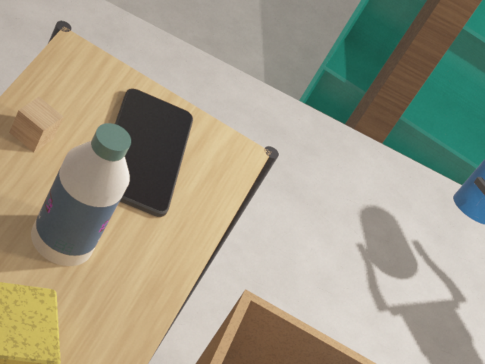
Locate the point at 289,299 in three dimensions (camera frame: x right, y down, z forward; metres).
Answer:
(0.063, 0.159, 1.824)

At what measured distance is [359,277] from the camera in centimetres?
190.8

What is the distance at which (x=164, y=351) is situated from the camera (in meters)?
1.679

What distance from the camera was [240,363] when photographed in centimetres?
155.4

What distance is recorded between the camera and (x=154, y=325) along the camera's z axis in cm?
116.1

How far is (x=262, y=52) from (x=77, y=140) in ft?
6.870

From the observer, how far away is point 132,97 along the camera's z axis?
133.0 centimetres

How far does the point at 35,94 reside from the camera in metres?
1.289

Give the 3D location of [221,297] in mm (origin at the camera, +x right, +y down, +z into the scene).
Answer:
(-27, 152, 1777)

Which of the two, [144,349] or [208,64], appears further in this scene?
[208,64]

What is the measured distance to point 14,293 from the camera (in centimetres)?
108.1

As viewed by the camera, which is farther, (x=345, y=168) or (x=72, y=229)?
(x=345, y=168)

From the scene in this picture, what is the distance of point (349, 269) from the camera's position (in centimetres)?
191.1

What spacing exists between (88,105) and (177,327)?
0.485m

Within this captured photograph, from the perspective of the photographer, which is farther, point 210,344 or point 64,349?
point 210,344

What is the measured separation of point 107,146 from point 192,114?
290 millimetres
